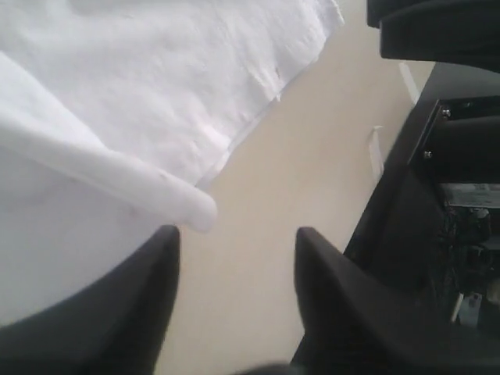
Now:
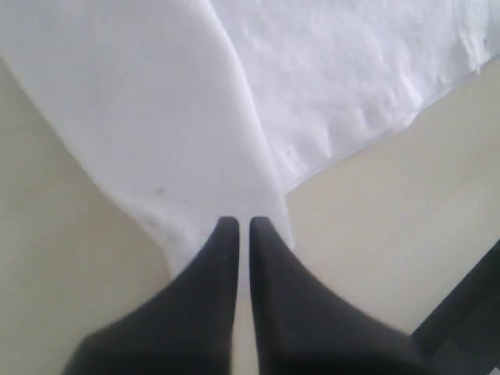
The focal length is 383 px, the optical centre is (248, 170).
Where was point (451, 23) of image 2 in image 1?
[237, 61]
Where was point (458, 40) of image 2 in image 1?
[248, 75]
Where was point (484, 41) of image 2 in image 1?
[276, 69]
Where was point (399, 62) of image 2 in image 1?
[193, 112]
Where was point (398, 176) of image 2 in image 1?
[229, 216]
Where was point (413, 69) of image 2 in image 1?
[211, 115]
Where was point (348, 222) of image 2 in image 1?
[186, 281]
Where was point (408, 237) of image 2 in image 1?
[258, 268]
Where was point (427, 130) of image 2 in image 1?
[245, 164]
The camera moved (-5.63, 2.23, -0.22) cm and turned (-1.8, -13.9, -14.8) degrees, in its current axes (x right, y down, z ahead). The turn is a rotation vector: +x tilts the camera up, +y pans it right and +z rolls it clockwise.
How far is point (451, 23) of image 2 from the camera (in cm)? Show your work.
Match in image 1: (237, 61)
Lens distortion: small
With the camera's turn undone = (237, 61) rotated by (1.8, 13.9, 14.8) degrees = (362, 57)
Shift in x = 362 - 451 = -89 px
Pixels from centre = 362 - 248 = 114 px
Depth = (focal length × move right - pixels from centre × move ahead) / shift = (383 × (-5.63) - 114 × (-0.22)) / (-89) = (-2156.29 - (-25.08)) / (-89) = -2131.21 / (-89) = 23.9 cm
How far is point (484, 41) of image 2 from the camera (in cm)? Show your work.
Match in image 1: (276, 69)
Lens distortion: small
With the camera's turn undone = (276, 69) rotated by (1.8, 13.9, 14.8) degrees = (402, 74)
Shift in x = 402 - 484 = -82 px
Pixels from centre = 402 - 248 = 154 px
Depth = (focal length × move right - pixels from centre × move ahead) / shift = (383 × (-5.63) - 154 × (-0.22)) / (-82) = (-2156.29 - (-33.88)) / (-82) = -2122.41 / (-82) = 25.9 cm
